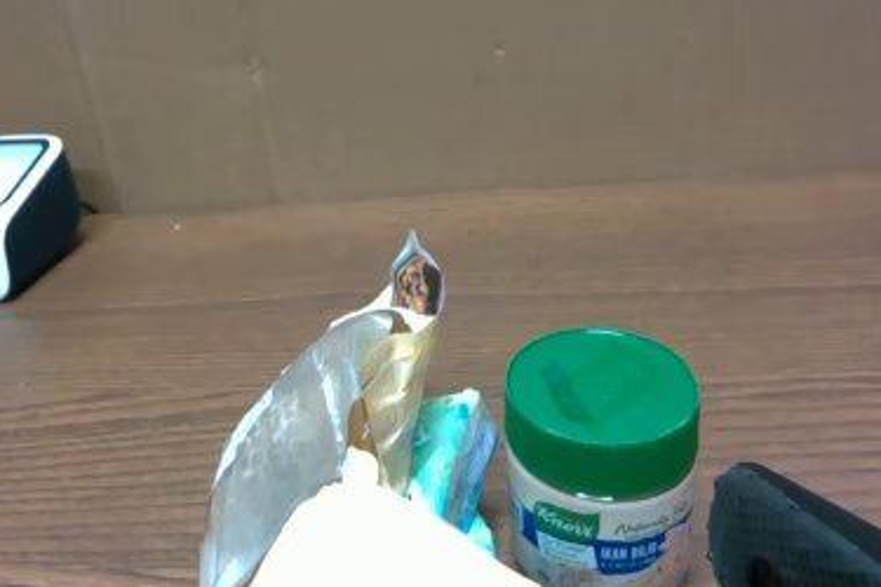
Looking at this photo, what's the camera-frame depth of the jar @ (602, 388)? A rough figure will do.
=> about 10 inches
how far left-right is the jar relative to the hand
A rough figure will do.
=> right: 3 inches
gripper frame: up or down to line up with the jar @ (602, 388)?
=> down
